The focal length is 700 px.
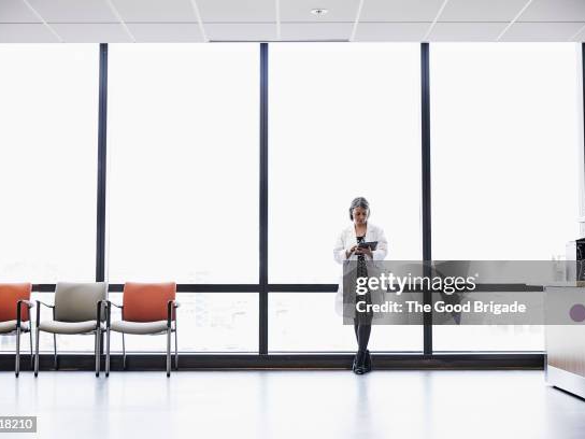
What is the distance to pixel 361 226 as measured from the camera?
6219 mm

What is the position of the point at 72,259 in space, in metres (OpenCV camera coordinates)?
(-2.10, 0.39, 6.68)

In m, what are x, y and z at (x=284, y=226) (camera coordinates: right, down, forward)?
(-0.08, 0.07, 6.75)

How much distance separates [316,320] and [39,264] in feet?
8.82

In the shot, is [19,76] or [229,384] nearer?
[229,384]

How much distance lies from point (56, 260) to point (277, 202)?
2185mm

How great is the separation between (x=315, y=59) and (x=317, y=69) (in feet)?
0.32

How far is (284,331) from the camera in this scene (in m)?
6.66

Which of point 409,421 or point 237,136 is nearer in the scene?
point 409,421

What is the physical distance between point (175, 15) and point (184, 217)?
6.43 ft

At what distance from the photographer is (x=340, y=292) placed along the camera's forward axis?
20.4ft

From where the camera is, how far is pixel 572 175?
6.84 metres

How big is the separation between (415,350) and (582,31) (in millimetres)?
3203

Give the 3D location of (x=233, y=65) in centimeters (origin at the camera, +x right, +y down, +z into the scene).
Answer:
(-57, -151, 684)

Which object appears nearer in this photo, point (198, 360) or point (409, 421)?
point (409, 421)

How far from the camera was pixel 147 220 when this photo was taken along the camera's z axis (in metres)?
6.73

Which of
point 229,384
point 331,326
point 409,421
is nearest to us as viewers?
point 409,421

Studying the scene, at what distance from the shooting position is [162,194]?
6.75 metres

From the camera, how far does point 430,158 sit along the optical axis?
22.2ft

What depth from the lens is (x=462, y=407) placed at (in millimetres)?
4718

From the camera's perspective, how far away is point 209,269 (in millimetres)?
6659

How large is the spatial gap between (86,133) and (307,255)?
243 centimetres

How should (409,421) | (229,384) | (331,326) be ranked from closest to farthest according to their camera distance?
(409,421) → (229,384) → (331,326)
